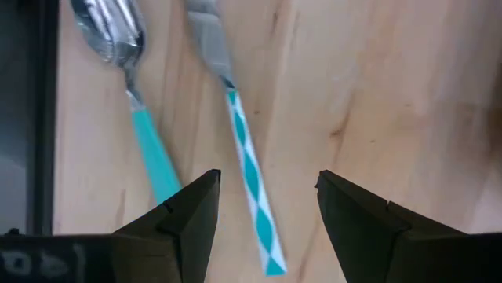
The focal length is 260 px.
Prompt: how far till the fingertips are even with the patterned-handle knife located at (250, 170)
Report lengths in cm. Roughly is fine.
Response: About 5 centimetres along the axis.

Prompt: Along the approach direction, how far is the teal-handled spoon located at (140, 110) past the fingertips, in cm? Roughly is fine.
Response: Still 6 centimetres.

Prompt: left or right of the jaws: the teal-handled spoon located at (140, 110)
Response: Should be left.

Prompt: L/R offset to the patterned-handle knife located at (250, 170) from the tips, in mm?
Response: 10 millimetres left to line up with the patterned-handle knife located at (250, 170).

